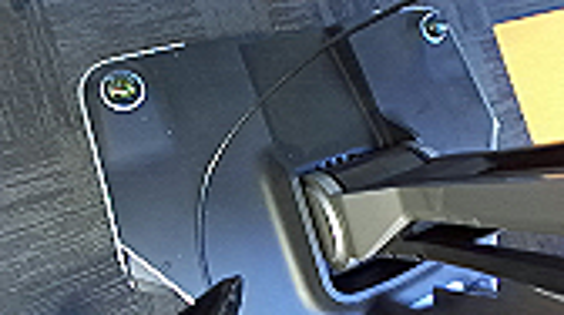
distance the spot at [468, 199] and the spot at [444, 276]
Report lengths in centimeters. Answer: ~28.3 centimetres
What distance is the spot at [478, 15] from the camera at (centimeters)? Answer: ~101.8 centimetres
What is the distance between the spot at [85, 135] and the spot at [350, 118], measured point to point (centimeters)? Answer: ~53.3 centimetres
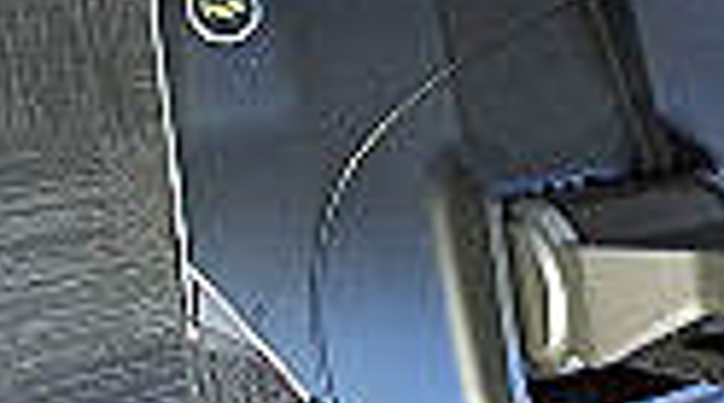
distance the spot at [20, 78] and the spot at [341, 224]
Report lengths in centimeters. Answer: ~47.4 centimetres
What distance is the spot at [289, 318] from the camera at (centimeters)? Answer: ~38.5 centimetres
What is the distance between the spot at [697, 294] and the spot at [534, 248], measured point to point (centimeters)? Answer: ~11.3 centimetres
